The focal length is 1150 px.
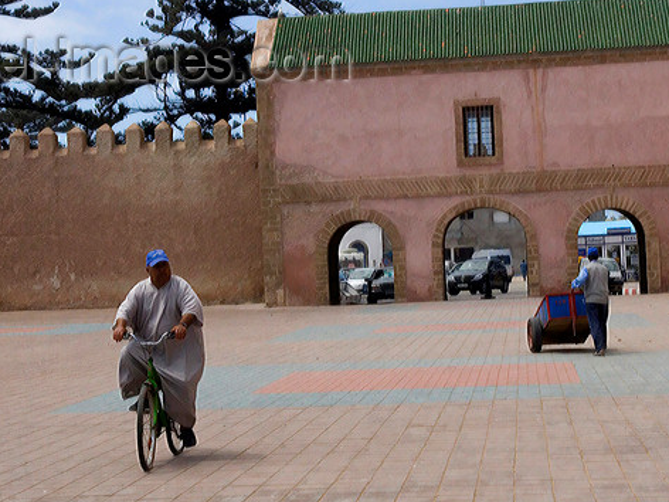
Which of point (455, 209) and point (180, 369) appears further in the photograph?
point (455, 209)

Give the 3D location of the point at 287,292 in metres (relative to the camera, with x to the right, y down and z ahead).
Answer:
(-1.20, 1.06, 29.05)

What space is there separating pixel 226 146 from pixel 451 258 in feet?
127

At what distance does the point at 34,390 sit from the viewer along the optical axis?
39.3 ft

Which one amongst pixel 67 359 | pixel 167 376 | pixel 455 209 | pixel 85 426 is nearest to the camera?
pixel 167 376

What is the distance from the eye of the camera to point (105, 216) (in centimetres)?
3040

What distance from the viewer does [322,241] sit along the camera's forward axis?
94.6 ft

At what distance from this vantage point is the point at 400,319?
22.0 m

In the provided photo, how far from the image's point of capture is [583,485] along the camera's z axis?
602 cm

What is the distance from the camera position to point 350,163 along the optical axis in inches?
1142

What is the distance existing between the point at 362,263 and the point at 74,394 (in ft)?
190

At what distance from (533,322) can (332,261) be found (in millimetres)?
16407

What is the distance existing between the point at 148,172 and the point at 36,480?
23803mm

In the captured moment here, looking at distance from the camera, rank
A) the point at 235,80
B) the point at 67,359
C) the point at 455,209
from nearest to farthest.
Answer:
the point at 67,359
the point at 455,209
the point at 235,80

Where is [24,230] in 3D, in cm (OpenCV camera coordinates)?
(-837, -56, 3079)

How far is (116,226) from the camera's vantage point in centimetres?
3039

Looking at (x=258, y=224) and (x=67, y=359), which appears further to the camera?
(x=258, y=224)

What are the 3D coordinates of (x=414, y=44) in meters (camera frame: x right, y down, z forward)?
(2.03, -5.24, 29.22)

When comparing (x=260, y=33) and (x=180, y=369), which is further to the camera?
(x=260, y=33)

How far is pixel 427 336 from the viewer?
1719cm

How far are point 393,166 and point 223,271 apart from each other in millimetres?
5252

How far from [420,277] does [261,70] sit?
661 cm

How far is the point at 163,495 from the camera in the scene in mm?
6287
